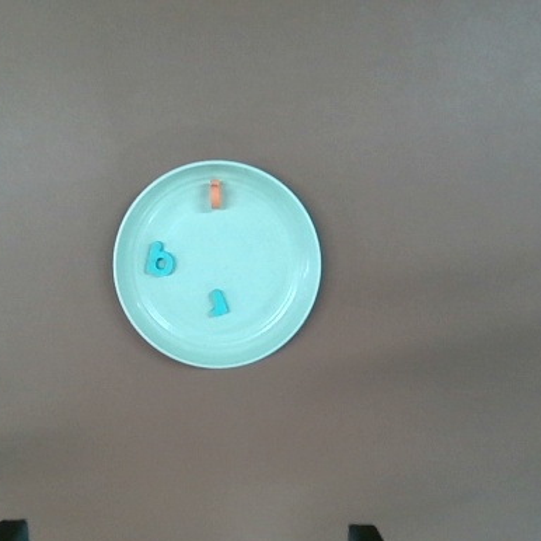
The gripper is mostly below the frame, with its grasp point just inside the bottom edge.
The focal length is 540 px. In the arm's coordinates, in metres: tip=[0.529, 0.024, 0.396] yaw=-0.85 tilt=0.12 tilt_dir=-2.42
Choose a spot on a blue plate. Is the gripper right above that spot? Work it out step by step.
Blue plate: pixel (217, 283)
Going straight down, the gripper lands at: (213, 306)
Offset right in the image: about 0.004 m
Offset up in the image: about 0.022 m
Image right, in the arm's axes = (cos(yaw), sin(yaw)) = (cos(-0.85), sin(-0.85)) = (0.660, -0.751)
Image up, in the arm's axes = (-sin(yaw), cos(yaw)) = (0.751, 0.660)
Move = offset right * image right + offset up * image up = 0.004 * (0.660, -0.751) + 0.022 * (0.751, 0.660) = (0.019, 0.012) m
Goal = tip + move = (0.529, 0.024) + (0.019, 0.012) = (0.548, 0.036) m
Length of the move = sqrt(0.019^2 + 0.012^2) = 0.022 m
Lined up (within 0.02 m)? 0.022 >= 0.02, so no
